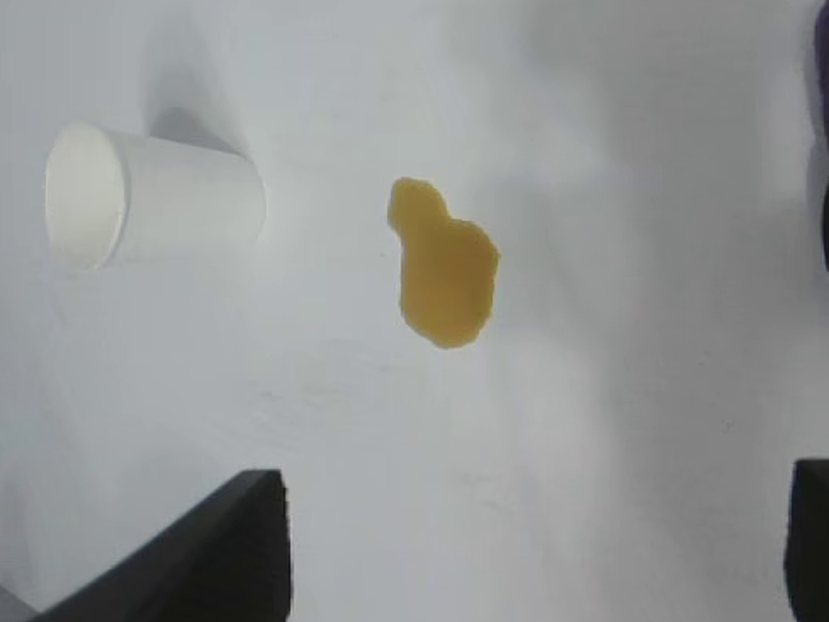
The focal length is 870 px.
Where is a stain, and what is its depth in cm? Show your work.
Position in the image: (451, 257)
Edge pixels: (437, 191), (458, 346)
Apparent size = √((458 - 437)² + (346 - 191)²) = 156 px
True size ≈ 6.7 cm
Distance from the camera = focal length · true size / apparent size = 870 · 6.7 / 156 = 37.4 cm
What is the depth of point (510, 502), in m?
0.354
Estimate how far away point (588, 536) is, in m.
0.333
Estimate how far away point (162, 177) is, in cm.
38.2
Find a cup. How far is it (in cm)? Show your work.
Position in the image: (129, 197)
Edge pixels: (156, 140), (156, 257)
Apparent size = 257 - 140 = 117 px
True size ≈ 5.2 cm
Distance from the camera = focal length · true size / apparent size = 870 · 5.2 / 117 = 38.7 cm
